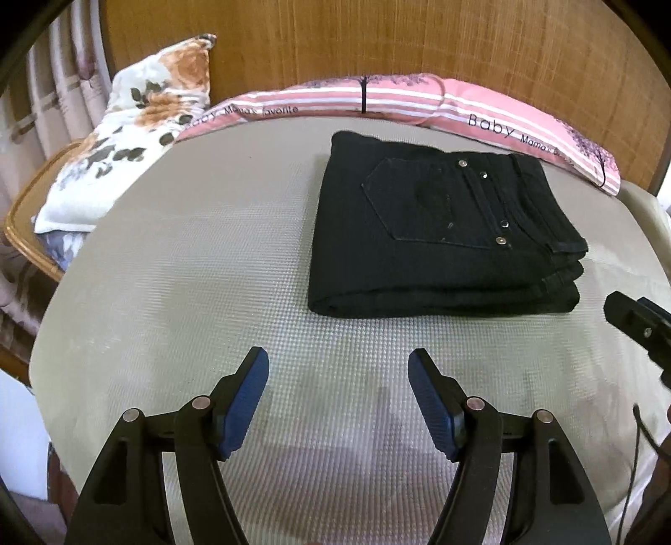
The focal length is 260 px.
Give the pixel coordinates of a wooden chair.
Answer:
[25, 234]

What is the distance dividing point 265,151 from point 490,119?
401 mm

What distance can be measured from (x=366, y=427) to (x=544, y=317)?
18.6 centimetres

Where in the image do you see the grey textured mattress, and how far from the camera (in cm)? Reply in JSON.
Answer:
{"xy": [188, 273], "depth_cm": 21.7}

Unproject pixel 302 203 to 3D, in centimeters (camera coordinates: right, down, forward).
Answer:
(-3.6, -8.4, 26.7)

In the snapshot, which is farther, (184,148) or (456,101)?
(184,148)

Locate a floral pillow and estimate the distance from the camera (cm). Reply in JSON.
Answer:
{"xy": [139, 130], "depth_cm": 42.1}

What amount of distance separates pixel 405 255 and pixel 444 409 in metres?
0.132

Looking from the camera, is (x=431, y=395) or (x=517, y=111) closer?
(x=431, y=395)

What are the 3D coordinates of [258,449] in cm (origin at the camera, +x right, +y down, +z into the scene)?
(-4.9, 10.6, 13.3)

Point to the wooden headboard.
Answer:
(377, 37)

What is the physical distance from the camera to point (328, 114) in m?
0.410

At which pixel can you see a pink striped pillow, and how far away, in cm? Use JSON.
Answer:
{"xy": [399, 98], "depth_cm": 35.8}

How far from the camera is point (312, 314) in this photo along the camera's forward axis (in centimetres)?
19.1

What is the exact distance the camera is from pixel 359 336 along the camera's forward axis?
18.0 centimetres

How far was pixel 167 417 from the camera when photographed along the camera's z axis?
0.223 ft

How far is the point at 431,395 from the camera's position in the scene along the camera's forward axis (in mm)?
85

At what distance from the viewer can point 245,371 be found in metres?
0.094

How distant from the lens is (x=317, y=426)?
0.144 metres

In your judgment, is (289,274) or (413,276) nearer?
(413,276)

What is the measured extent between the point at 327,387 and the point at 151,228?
0.289 m

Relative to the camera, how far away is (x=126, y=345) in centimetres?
17.2
